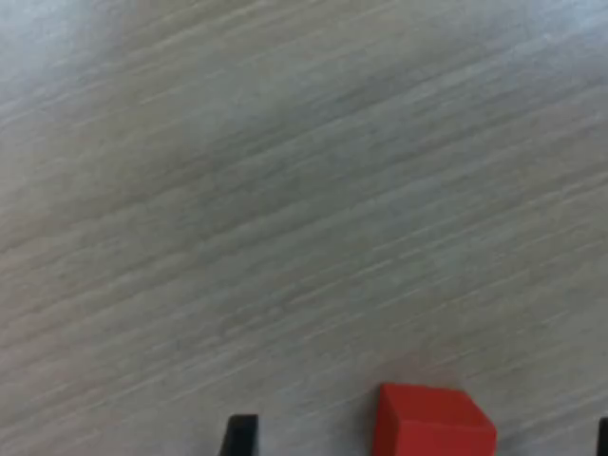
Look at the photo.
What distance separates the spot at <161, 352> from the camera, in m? 0.166 m
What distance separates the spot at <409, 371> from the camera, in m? 0.170 m
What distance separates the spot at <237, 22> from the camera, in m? 0.156 m
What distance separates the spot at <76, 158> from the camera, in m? 0.159 m
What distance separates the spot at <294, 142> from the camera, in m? 0.160 m
